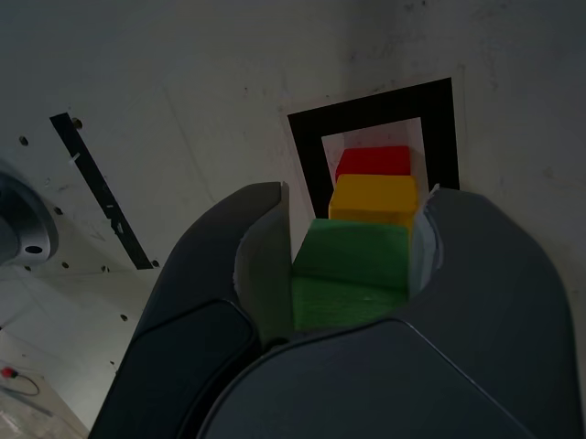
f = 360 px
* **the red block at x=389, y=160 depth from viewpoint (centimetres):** 20.6
